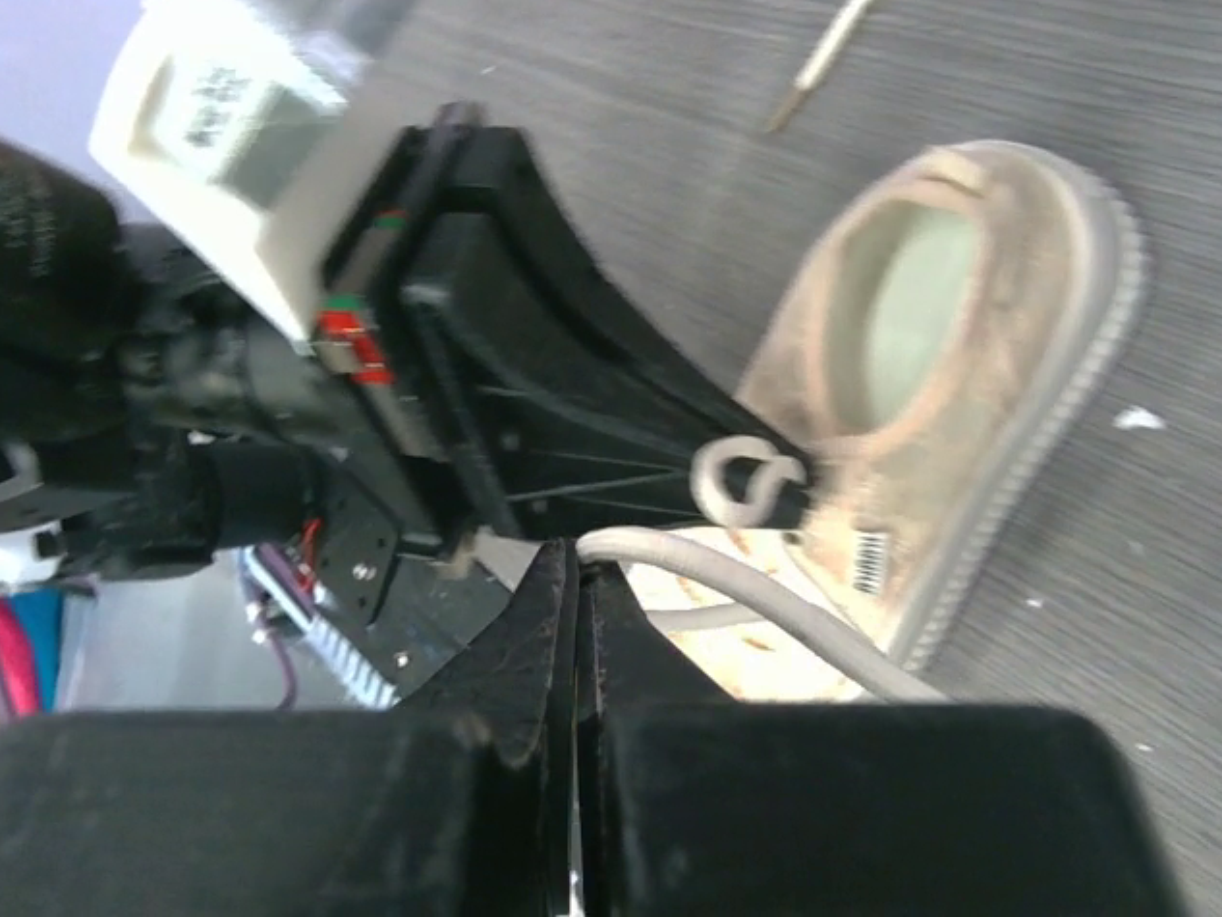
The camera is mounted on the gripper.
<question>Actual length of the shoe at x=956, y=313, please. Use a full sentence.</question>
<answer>Based on the photo, the length of the shoe at x=956, y=313 is estimated at 128 millimetres.</answer>
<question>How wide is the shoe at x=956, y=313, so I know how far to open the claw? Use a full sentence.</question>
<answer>The real width of the shoe at x=956, y=313 is roughly 91 millimetres.</answer>
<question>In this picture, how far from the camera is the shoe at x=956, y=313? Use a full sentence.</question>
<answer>Looking through the camera, the shoe at x=956, y=313 is about 212 millimetres away.</answer>
